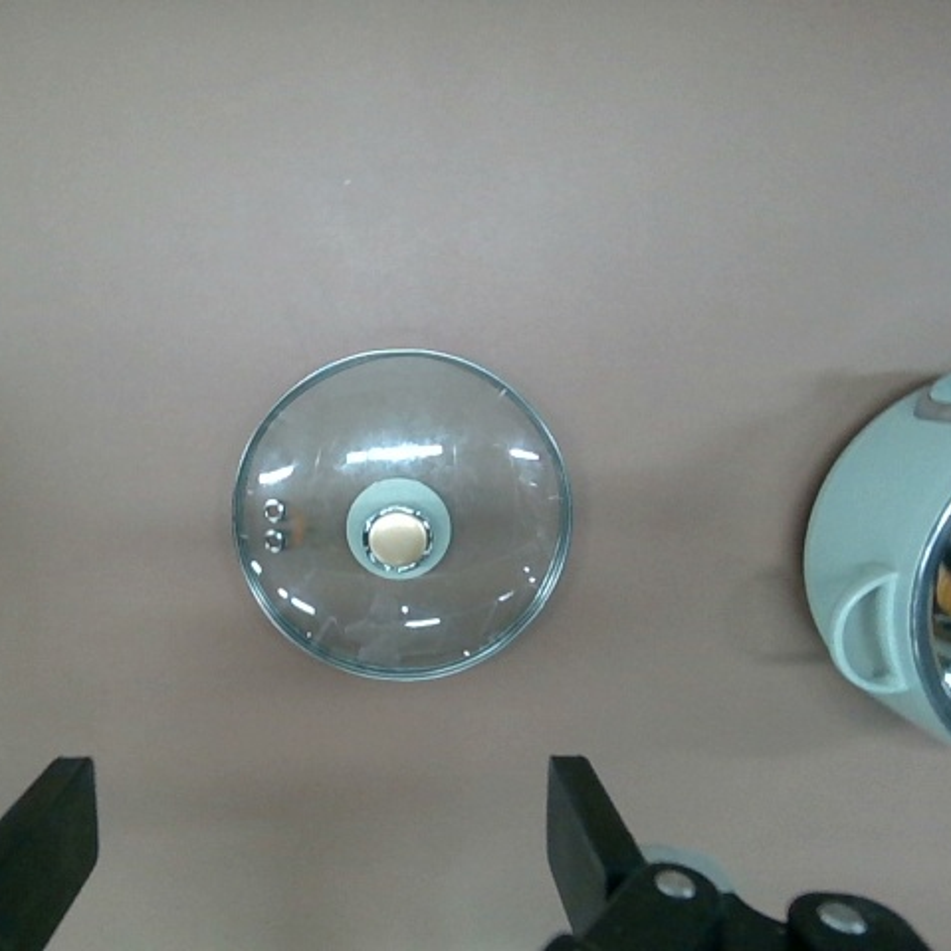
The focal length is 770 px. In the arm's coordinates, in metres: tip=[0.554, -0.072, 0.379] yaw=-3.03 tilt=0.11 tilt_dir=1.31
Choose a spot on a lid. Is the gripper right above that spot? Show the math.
Lid: pixel (403, 484)
Going straight down, the gripper lands at: (380, 468)
Offset right in the image ≈ 0.016 m
Offset up in the image ≈ -0.009 m
Image right, in the arm's axes = (cos(yaw), sin(yaw)) = (cos(-3.03), sin(-3.03)) = (-0.994, -0.111)
Image up, in the arm's axes = (-sin(yaw), cos(yaw)) = (0.111, -0.994)
Move = offset right × image right + offset up × image up = 0.016 × (-0.994, -0.111) + (-0.009) × (0.111, -0.994) = (-0.017, 0.007) m
Target = tip + move = (0.554, -0.072) + (-0.017, 0.007) = (0.537, -0.065) m
Length of the move = √((-0.017)² + 0.007²) = 0.018 m
Lined up (within 0.02 m)? 0.018 < 0.02, so yes
